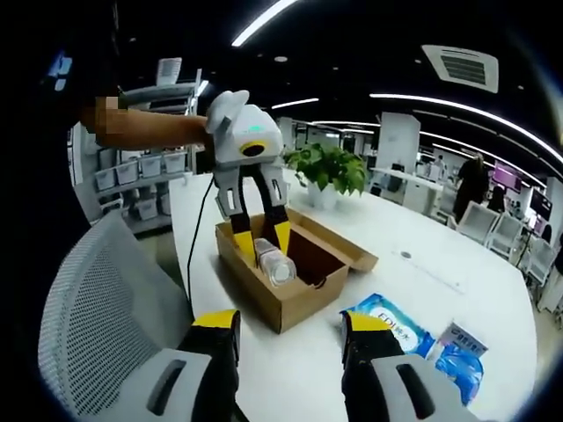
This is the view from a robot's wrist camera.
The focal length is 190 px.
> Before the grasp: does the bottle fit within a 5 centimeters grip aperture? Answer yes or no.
Yes.
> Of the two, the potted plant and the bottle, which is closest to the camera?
The bottle.
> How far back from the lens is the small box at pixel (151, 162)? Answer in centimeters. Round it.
Around 170 centimeters.
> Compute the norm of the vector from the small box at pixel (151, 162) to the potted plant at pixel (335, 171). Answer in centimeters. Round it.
Around 216 centimeters.
